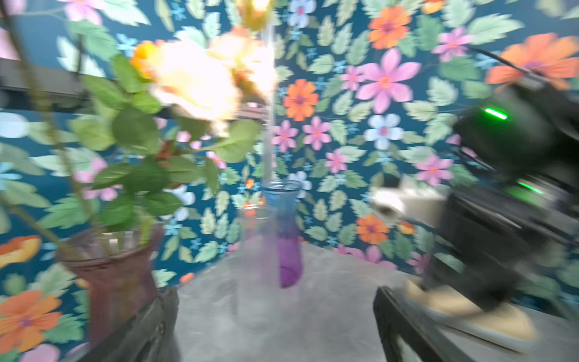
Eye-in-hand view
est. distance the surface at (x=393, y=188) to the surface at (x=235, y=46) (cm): 22.3
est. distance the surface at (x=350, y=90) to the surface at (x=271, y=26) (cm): 34.1
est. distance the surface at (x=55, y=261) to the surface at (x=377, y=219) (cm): 70.8
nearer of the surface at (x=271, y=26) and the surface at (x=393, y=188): surface at (x=393, y=188)
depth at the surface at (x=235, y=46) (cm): 18.7
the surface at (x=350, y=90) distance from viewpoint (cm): 57.9
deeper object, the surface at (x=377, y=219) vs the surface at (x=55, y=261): surface at (x=377, y=219)
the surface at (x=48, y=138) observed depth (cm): 30.8
